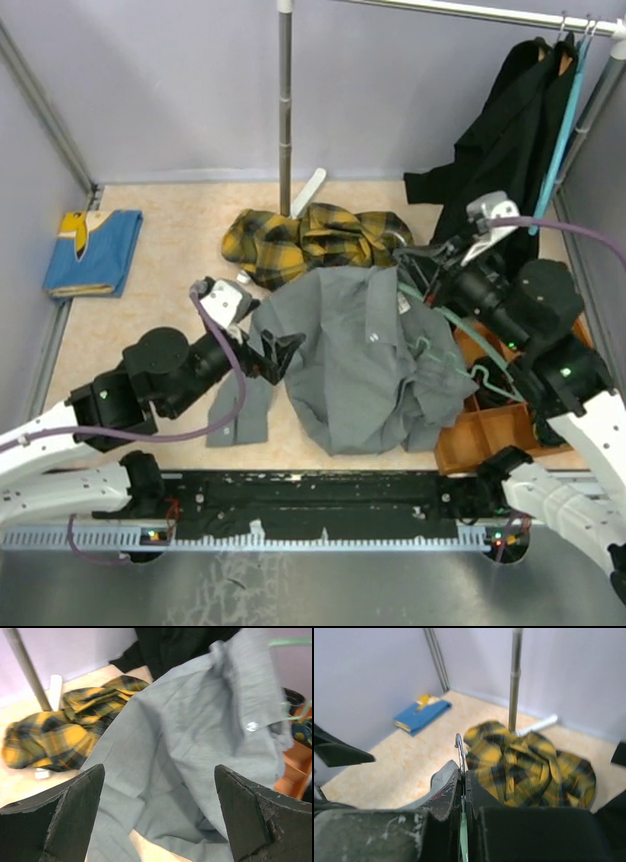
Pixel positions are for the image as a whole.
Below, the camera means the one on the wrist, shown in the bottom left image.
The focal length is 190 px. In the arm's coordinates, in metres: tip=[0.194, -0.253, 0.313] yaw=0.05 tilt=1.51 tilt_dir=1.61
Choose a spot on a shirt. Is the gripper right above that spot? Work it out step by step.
Shirt: pixel (195, 750)
Going straight down, the gripper lands at: (153, 840)
Offset right in the image ≈ 0.047 m
Offset up in the image ≈ 0.063 m
Image right, in the arm's axes = (cos(yaw), sin(yaw)) = (cos(0.05), sin(0.05)) = (0.999, 0.050)
Image up, in the arm's axes = (-sin(yaw), cos(yaw)) = (-0.050, 0.999)
Move = offset right × image right + offset up × image up = 0.047 × (0.999, 0.050) + 0.063 × (-0.050, 0.999) = (0.044, 0.065) m
Target = tip + move = (0.194, -0.253) + (0.044, 0.065) = (0.238, -0.188) m
Distance to move = √(0.044² + 0.065²) = 0.078 m
Lined up (within 0.02 m)? 0.078 ≥ 0.02, so no
